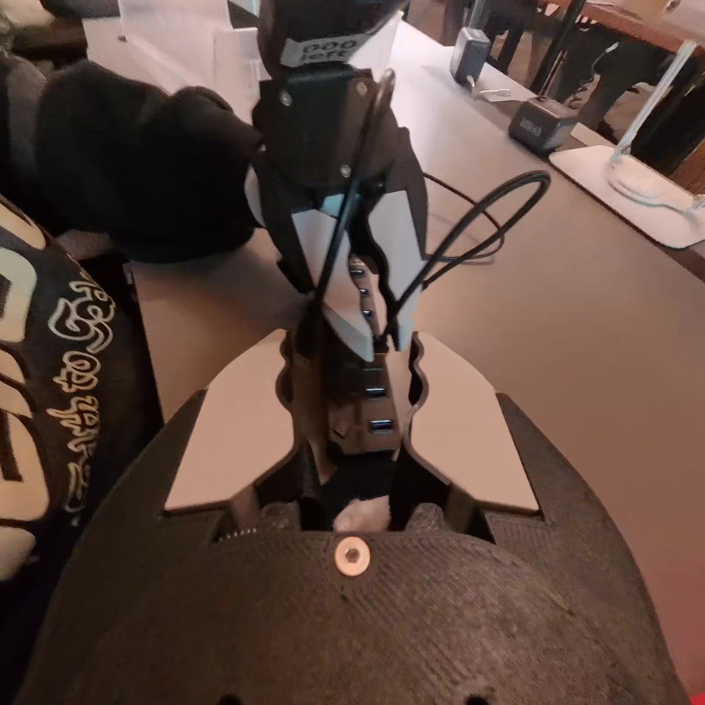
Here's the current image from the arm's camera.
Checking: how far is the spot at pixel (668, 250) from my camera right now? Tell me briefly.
The camera sees the spot at pixel (668, 250) at a depth of 0.367 m.

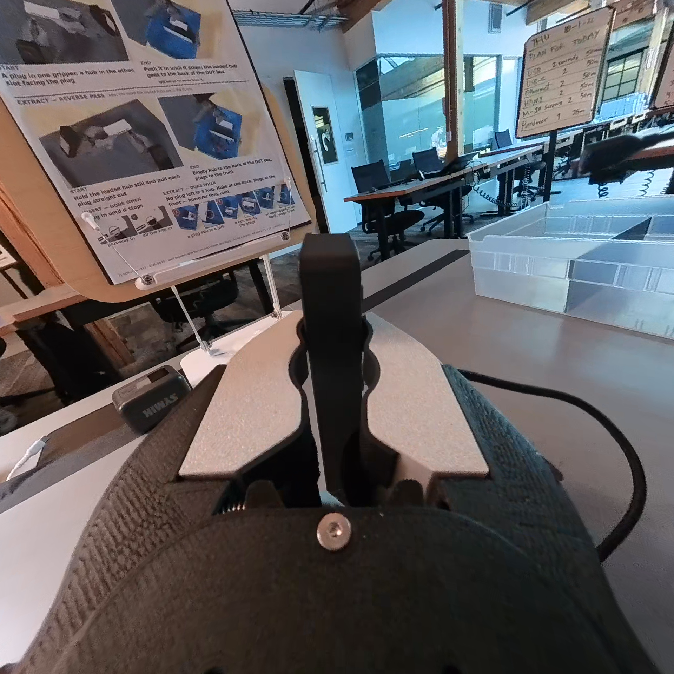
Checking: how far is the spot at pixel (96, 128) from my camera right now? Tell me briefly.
The camera sees the spot at pixel (96, 128) at a depth of 0.320 m.

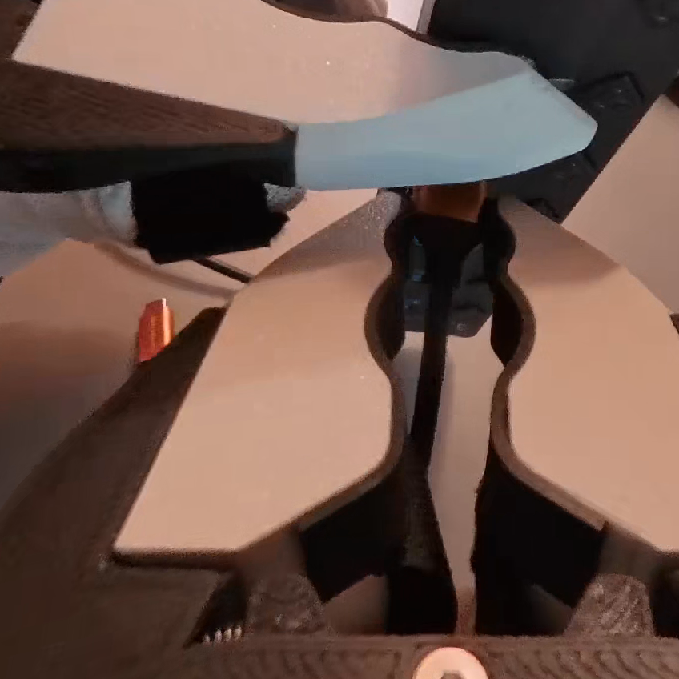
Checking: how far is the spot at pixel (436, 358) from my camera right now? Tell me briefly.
The camera sees the spot at pixel (436, 358) at a depth of 0.145 m.

